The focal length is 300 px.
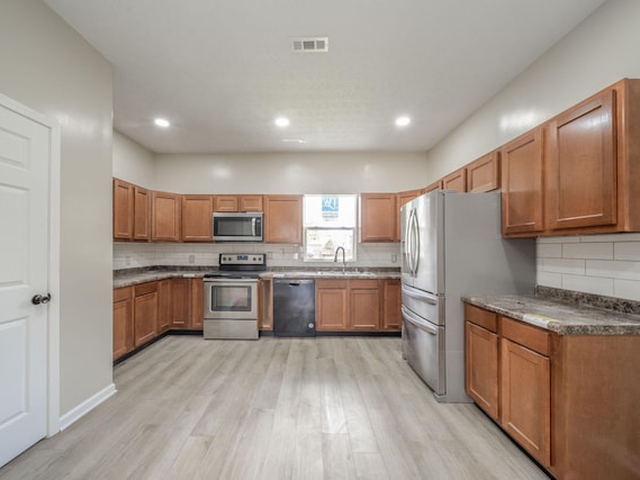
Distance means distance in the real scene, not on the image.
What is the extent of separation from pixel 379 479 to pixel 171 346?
3.21m

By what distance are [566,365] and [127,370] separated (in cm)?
375

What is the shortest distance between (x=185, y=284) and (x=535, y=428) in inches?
168

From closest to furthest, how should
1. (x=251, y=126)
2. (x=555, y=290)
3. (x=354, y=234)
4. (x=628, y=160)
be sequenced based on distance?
1. (x=628, y=160)
2. (x=555, y=290)
3. (x=251, y=126)
4. (x=354, y=234)

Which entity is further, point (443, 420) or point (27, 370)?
point (443, 420)

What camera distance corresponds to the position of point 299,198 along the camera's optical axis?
15.5ft

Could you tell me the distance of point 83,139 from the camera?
2.20 m

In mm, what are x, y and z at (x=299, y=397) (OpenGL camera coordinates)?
(-188, -1386, -2601)

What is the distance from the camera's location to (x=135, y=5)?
1.89 m

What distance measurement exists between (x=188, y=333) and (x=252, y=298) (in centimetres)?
119

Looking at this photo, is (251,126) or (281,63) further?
(251,126)

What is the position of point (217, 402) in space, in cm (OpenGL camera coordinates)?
(-87, -138, -246)

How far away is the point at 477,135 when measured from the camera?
137 inches

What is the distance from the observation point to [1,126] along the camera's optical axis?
63.7 inches

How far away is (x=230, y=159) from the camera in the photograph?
16.3 ft

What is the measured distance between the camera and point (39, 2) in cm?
184

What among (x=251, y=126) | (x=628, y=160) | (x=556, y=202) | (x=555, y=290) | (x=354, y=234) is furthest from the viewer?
(x=354, y=234)

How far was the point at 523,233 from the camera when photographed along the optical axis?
2.36 metres

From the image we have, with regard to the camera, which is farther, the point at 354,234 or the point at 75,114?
the point at 354,234

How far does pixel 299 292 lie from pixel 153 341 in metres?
2.14

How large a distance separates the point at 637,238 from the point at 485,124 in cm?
193

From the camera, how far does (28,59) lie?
1.78 metres

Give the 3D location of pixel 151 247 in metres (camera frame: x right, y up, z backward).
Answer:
(-2.77, -0.13, -4.71)
